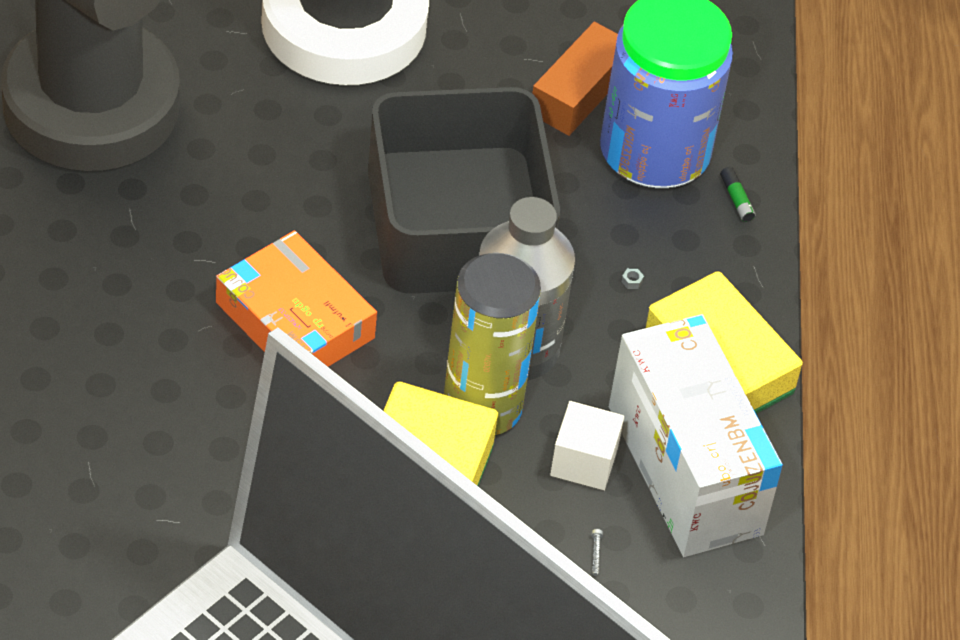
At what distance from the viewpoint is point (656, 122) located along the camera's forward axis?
2126 millimetres

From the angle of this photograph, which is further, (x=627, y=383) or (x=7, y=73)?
(x=7, y=73)

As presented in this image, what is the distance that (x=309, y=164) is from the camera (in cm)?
217.2

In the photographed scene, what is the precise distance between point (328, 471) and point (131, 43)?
1.358 ft

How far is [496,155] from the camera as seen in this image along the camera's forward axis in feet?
7.178

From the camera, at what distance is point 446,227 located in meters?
2.142

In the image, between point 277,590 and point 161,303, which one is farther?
point 161,303

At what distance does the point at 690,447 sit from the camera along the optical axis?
6.381 ft

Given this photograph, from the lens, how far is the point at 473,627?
1814 mm

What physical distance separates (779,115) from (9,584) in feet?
2.209

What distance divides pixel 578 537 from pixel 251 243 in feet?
1.054

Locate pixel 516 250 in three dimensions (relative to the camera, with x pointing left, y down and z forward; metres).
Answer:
(-0.023, -0.045, 1.987)

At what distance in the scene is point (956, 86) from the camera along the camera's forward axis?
11.745 ft

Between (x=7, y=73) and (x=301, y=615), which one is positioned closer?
(x=301, y=615)

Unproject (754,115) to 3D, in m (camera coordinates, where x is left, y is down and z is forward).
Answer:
(-0.199, -0.148, 2.237)

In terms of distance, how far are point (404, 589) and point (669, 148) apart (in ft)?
1.469

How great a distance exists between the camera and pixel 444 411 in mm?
1996
